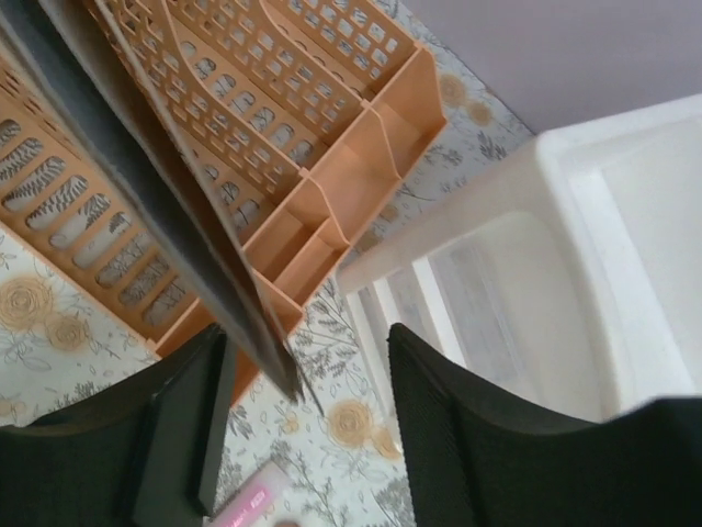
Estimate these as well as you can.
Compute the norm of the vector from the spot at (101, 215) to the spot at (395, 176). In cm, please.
Around 25.1 centimeters.

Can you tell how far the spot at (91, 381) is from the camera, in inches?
The depth is 13.7 inches.

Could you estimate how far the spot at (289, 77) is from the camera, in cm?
It's 40.6 centimeters away.

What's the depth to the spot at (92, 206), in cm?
Around 37.4 centimeters.

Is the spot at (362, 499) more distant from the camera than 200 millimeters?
Yep

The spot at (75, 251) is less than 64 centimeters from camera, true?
Yep

